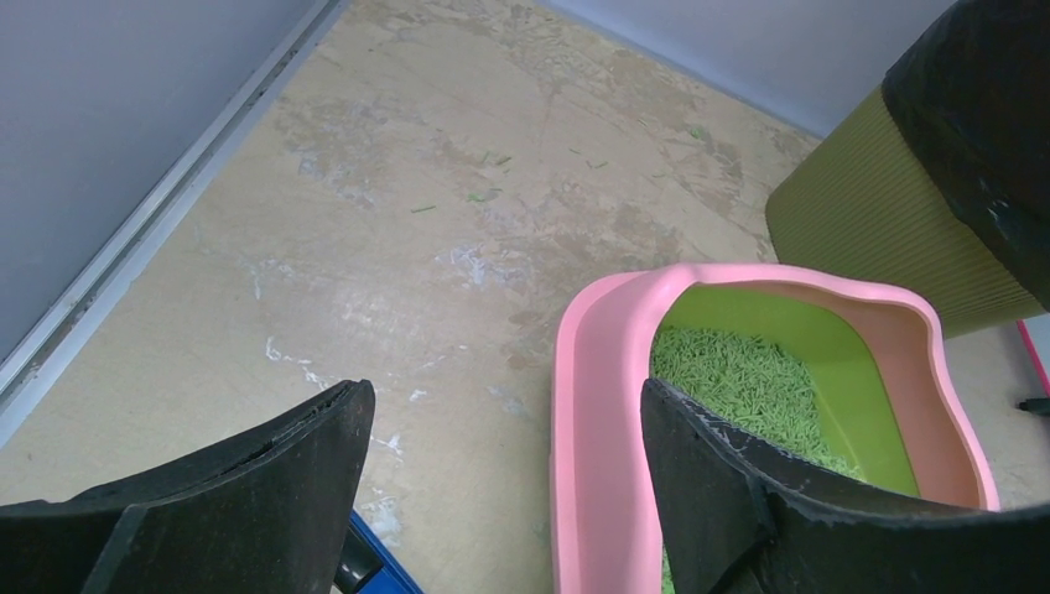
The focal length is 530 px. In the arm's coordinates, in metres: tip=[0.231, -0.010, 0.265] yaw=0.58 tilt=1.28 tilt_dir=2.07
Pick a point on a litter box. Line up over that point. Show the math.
Litter box: at (854, 327)
Spot straight below the gripper: (427, 488)
Error right in the image ~ 0.301 m
Error up in the image ~ 0.114 m
Image right, in the arm's axes = (cos(yaw), sin(yaw)) = (cos(0.58), sin(0.58)) = (0.836, 0.548)
Image up, in the arm's axes = (-sin(yaw), cos(yaw)) = (-0.548, 0.836)
Move = error right * image right + error up * image up = 0.301 * (0.836, 0.548) + 0.114 * (-0.548, 0.836) = (0.189, 0.260) m
Target = tip + move = (0.231, -0.010) + (0.189, 0.260) = (0.420, 0.250) m
Length of the move = sqrt(0.189**2 + 0.260**2) = 0.321 m
Already lined up (within 0.02 m)? 0.321 >= 0.02, so no
